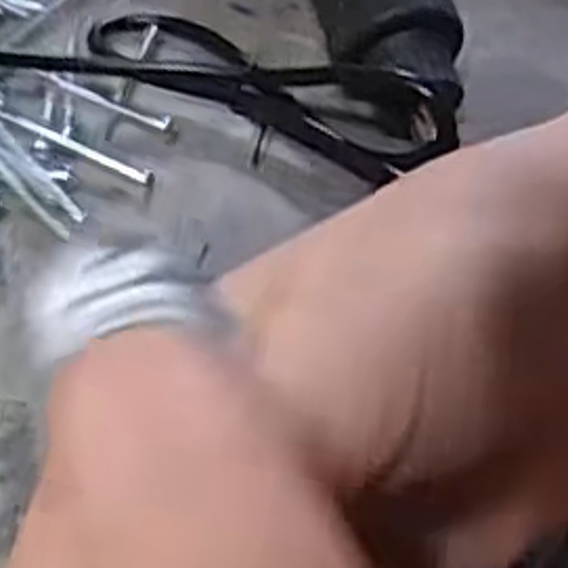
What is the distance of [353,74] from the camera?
34.3 centimetres

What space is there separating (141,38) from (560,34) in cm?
15.0

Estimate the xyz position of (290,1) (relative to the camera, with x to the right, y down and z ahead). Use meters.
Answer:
(0.002, -0.105, 0.425)

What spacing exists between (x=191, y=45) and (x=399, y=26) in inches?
3.31

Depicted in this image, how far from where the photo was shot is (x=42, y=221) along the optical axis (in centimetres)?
33.3

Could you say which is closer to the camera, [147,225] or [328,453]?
[328,453]

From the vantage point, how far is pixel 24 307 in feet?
1.031

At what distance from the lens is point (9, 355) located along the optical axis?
0.303 m

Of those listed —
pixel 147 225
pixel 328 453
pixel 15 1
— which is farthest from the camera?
pixel 15 1

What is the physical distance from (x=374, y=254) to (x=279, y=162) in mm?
206

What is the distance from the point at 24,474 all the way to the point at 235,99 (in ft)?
0.462

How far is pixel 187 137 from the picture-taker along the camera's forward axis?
1.201ft

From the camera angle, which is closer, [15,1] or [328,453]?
[328,453]

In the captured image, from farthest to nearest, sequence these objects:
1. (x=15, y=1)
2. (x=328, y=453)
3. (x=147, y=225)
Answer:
1. (x=15, y=1)
2. (x=147, y=225)
3. (x=328, y=453)

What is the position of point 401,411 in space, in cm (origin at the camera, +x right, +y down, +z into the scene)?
(1.4, 1.5, 14.3)

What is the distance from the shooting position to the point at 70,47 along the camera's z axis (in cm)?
39.3

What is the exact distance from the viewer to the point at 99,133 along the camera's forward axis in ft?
1.194

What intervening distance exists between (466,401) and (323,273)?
0.98 inches

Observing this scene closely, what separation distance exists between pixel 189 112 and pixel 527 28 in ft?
0.429

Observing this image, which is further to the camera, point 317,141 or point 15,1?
point 15,1

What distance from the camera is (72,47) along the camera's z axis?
39.3cm

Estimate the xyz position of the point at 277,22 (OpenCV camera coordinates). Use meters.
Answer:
(-0.003, -0.096, 0.419)

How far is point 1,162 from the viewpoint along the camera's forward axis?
1.133 feet
